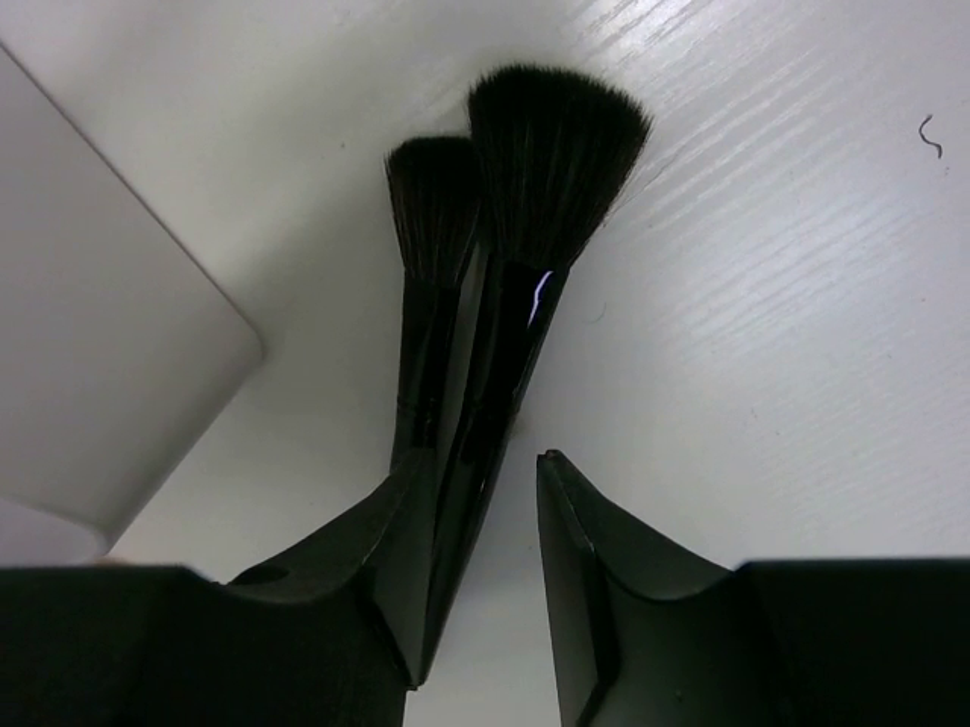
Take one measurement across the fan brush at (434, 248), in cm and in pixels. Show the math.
Physical span ≈ 7.4 cm
Endpoints: (432, 138), (438, 435)
Span in pixels = √((438 - 432)² + (435 - 138)²) = 297 px
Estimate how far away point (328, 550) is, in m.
0.083
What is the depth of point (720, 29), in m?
0.119
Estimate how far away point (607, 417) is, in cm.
16.0
